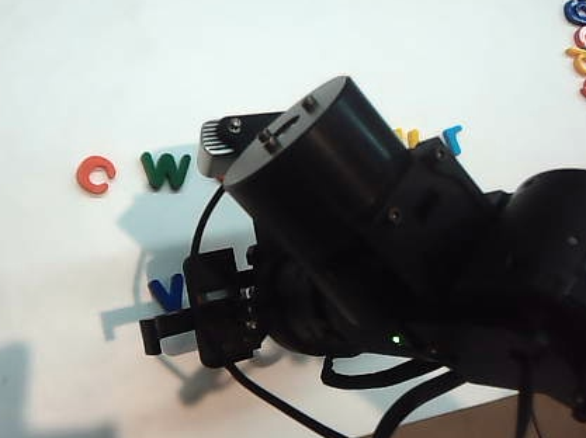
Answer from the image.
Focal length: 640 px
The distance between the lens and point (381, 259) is 20.7 cm.
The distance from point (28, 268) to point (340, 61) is 27.5 cm.
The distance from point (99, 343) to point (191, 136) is 15.0 cm.
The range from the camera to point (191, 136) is 43.7 cm.
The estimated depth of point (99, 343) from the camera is 38.5 cm.
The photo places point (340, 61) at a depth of 49.8 cm.
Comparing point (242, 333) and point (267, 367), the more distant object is point (267, 367).
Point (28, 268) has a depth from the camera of 37.9 cm.
